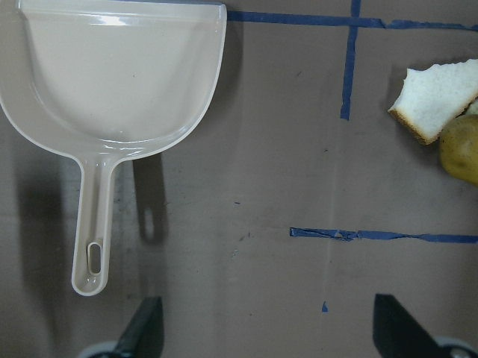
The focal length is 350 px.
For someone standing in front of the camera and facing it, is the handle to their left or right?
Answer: right
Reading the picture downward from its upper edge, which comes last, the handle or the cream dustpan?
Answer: the handle
